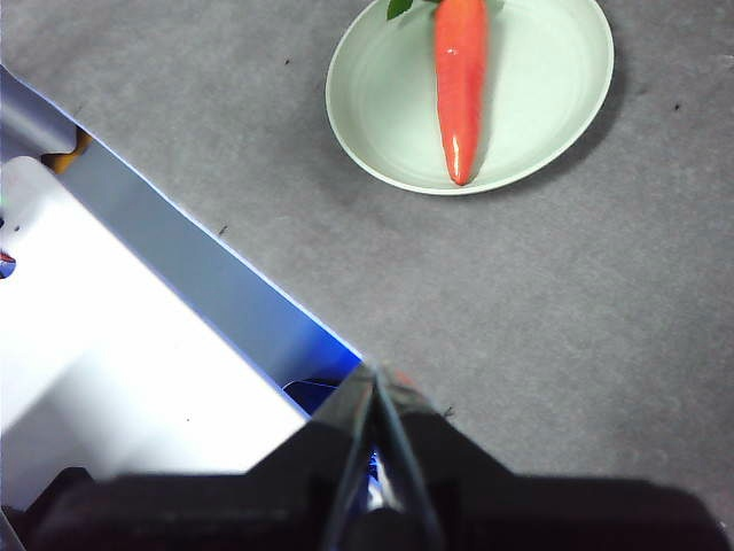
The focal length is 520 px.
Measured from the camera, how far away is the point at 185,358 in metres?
0.362

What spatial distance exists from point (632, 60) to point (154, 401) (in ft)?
1.328

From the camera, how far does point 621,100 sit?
350mm

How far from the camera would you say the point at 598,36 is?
34.8 centimetres

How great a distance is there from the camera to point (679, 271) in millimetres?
304

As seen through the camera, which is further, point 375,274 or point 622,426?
point 375,274

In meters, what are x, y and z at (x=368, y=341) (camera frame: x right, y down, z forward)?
(-0.005, 0.045, 0.340)

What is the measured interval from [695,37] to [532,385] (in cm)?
26.2

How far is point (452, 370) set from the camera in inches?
12.58

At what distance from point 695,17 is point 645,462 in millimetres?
298

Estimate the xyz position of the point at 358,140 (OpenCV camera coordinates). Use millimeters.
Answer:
(-13, -101, 390)

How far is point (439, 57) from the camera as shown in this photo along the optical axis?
361mm

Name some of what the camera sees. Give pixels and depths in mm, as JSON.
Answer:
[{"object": "carrot", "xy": [459, 80], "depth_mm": 349}, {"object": "plate", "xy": [379, 109], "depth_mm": 400}]

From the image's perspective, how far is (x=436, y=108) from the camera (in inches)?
15.15

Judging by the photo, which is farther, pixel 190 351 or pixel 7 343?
pixel 7 343

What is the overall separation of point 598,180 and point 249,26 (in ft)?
1.082

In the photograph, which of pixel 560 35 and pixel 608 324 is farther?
pixel 560 35

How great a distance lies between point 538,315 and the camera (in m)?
0.317
